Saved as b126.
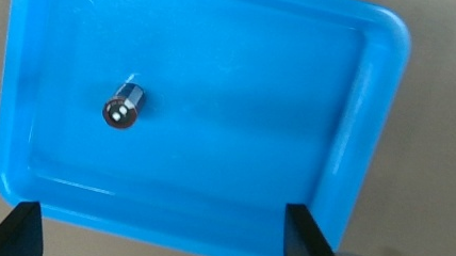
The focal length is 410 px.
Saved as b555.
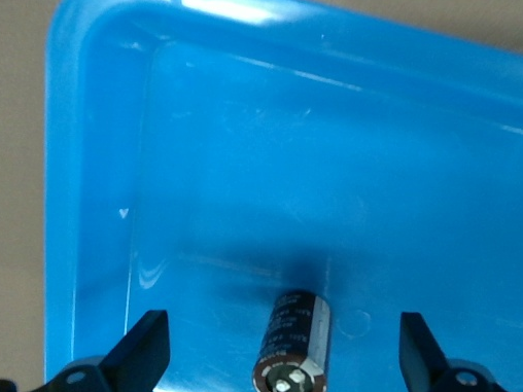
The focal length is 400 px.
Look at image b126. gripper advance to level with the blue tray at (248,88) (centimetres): 22
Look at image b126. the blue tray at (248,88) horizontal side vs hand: right
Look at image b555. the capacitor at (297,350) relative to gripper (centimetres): 1 right, 0 down, 1 back
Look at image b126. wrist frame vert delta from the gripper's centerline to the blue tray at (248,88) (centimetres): 3 up
